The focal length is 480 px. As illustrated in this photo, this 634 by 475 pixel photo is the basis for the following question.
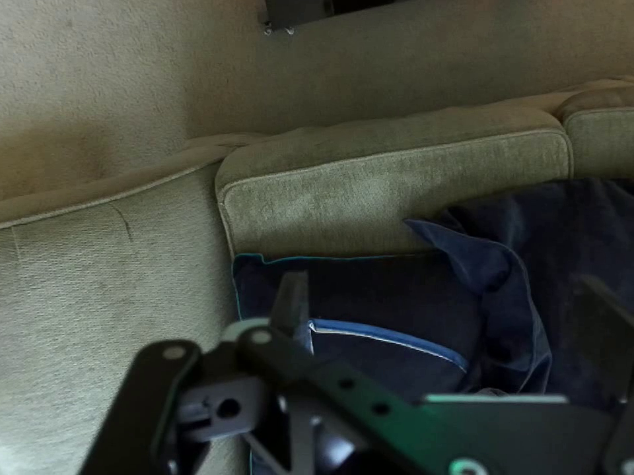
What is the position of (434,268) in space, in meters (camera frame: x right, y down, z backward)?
(0.178, 0.047, -0.723)

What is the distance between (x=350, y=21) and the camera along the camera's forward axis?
1.139 meters

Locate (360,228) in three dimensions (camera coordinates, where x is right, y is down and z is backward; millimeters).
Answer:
(68, -14, -751)

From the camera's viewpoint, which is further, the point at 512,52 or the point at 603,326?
the point at 512,52

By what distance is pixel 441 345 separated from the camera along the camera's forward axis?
0.683 m

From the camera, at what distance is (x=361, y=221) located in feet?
2.458

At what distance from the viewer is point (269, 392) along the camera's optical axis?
10.5 centimetres

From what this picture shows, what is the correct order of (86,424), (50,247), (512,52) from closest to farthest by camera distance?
(50,247) → (86,424) → (512,52)

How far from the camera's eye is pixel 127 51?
3.885 ft

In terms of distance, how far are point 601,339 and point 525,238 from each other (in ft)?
2.013

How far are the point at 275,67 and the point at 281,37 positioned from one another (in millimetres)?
70

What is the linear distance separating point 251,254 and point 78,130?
75.3 centimetres

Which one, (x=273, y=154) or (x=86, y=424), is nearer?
(x=86, y=424)

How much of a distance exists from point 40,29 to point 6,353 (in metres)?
0.911

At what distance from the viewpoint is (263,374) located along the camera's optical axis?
10.5cm

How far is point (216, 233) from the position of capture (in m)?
0.736

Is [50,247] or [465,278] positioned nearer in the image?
[50,247]

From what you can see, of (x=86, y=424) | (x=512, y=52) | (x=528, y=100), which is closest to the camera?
(x=86, y=424)

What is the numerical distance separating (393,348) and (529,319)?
19.1cm

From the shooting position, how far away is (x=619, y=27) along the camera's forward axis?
111.0 cm

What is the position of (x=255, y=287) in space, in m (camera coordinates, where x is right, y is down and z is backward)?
(-0.090, 0.075, -0.723)

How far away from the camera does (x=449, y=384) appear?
69.2 cm

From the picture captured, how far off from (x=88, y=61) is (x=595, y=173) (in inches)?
44.59
